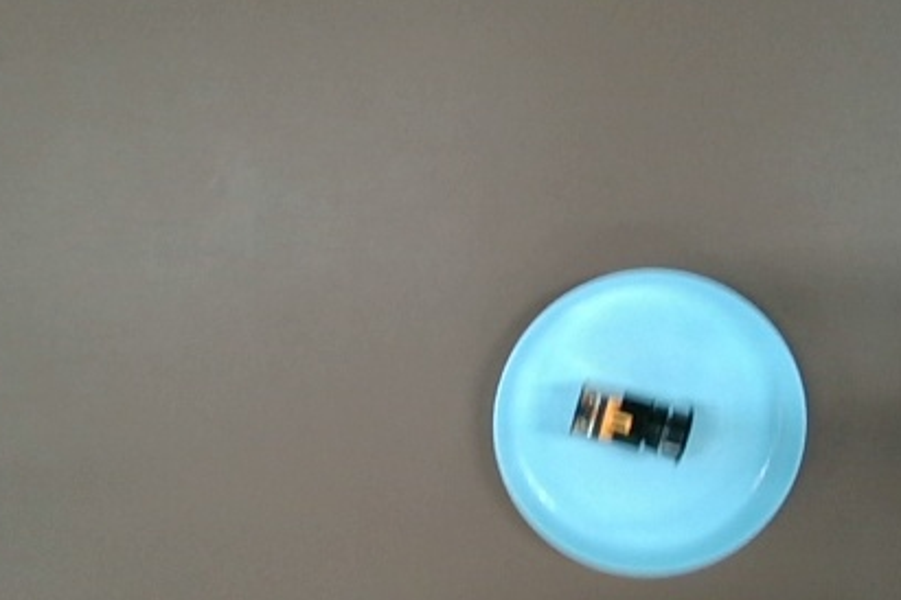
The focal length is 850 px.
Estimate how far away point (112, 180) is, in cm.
53.5
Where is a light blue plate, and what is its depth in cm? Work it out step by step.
Pixel: (674, 338)
Edges: (494, 422), (805, 422)
Apparent span = 805 - 494 = 311 px
Actual span: about 18.6 cm
Depth = focal length * actual span / apparent span = 850 * 18.6 / 311 = 50.8 cm
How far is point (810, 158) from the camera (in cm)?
49.9
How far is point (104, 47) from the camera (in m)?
0.525
